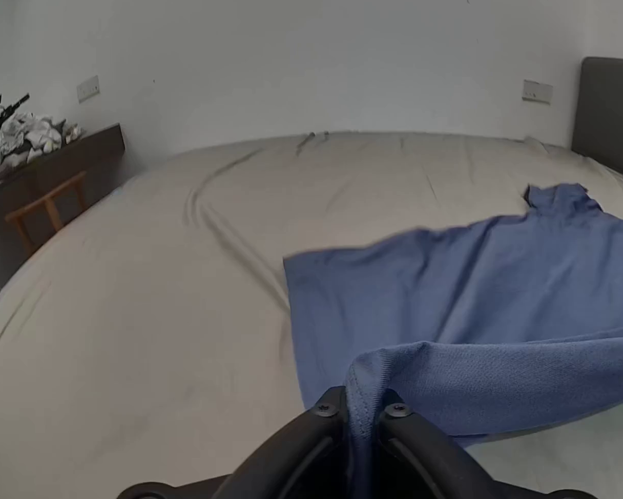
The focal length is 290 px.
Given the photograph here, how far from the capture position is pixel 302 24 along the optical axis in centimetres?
95.0

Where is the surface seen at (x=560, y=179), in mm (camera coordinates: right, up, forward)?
(696, 215, 606)

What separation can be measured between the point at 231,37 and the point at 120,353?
122.0 cm

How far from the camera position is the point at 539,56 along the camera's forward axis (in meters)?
0.844

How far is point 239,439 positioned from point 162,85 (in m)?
1.425

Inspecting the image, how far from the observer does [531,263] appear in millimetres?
303

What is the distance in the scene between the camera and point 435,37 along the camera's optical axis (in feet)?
2.989

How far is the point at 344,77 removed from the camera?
1055 mm

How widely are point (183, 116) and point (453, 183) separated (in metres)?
1.177

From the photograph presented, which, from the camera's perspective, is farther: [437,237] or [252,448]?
[437,237]

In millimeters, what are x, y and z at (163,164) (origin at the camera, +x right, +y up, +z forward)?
(-628, 349, 1105)

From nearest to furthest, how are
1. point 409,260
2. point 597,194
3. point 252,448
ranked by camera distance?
1. point 252,448
2. point 409,260
3. point 597,194

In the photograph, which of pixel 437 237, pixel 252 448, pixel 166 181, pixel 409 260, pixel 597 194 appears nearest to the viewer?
pixel 252 448

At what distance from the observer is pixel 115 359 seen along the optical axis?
0.279 meters

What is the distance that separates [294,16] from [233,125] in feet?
1.736

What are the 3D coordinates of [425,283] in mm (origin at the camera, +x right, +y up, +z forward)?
(130, -39, 315)

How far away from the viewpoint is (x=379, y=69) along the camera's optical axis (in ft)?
3.346

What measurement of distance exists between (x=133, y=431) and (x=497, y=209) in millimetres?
628

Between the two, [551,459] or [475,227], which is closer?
[551,459]

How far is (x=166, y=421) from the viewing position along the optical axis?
21.4 centimetres

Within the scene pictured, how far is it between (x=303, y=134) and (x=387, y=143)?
15.94 inches

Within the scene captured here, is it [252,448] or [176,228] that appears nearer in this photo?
[252,448]

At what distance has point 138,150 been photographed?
1278 mm
